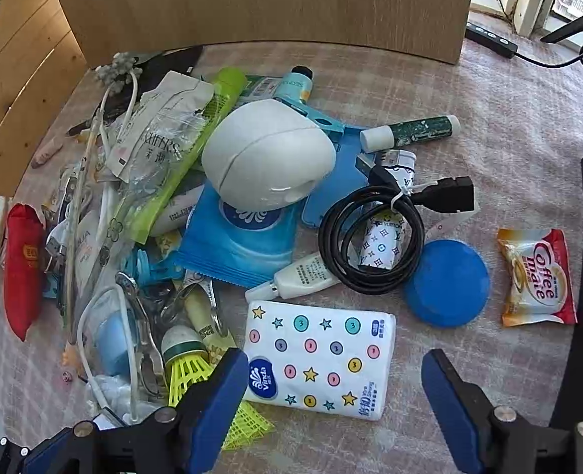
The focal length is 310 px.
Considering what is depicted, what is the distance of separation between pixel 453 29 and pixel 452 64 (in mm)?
40

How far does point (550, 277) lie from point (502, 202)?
62 mm

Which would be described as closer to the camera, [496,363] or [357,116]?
[496,363]

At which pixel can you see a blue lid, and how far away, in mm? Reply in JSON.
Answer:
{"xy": [448, 282], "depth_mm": 160}

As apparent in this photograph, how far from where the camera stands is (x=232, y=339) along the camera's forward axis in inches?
7.91

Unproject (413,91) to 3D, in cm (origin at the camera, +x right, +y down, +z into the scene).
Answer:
(9.8, -12.7, 22.7)

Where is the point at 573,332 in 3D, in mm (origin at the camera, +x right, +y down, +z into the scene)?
(182, 58, 131)

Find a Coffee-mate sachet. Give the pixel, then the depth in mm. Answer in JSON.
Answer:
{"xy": [534, 277], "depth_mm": 151}

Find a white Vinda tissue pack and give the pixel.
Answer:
[317, 358]

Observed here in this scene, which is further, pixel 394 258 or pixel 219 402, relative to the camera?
pixel 394 258

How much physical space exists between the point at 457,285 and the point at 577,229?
0.115 meters

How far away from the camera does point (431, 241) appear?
183mm

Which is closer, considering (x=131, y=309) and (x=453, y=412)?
(x=453, y=412)

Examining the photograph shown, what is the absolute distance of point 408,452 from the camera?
146mm

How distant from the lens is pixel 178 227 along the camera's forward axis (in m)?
0.225

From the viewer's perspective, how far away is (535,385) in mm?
131

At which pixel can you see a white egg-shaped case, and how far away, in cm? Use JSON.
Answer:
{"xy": [268, 163], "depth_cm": 16.0}

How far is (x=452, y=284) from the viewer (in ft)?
0.523

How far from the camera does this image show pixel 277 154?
15.9 centimetres

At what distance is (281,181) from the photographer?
0.166 meters

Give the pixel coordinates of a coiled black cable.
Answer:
(374, 243)

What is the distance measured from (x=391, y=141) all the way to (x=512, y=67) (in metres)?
0.177
